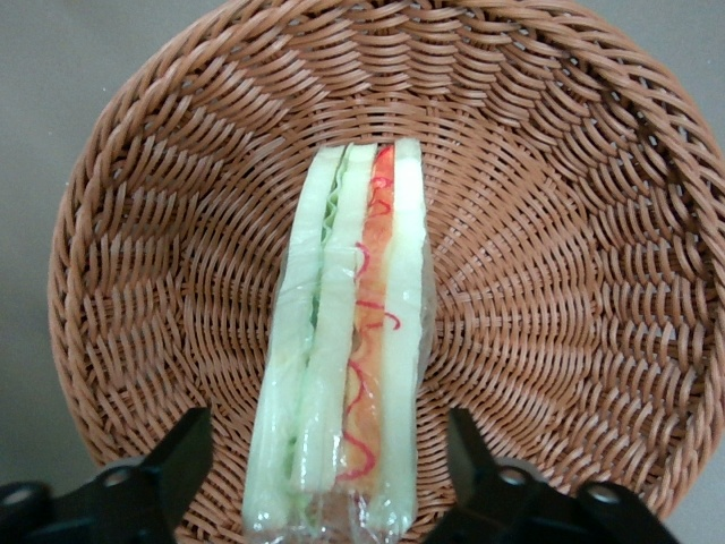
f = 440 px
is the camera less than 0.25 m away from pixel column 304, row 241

yes

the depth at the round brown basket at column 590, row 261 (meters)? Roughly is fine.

0.22 m

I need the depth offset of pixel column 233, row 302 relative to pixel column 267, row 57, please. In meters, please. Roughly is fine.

0.05 m

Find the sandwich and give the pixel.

column 347, row 339

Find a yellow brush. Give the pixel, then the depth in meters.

No yellow brush in view, so I can't say.

